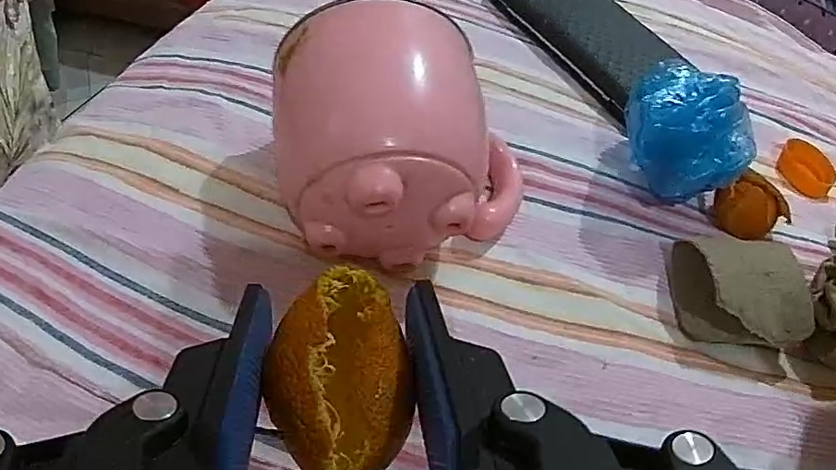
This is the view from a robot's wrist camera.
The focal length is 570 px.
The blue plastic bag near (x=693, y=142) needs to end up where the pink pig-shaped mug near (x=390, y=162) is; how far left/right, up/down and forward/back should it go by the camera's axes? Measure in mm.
126 mm left, 8 mm down, 33 mm back
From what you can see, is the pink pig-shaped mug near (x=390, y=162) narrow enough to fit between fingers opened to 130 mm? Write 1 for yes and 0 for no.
1
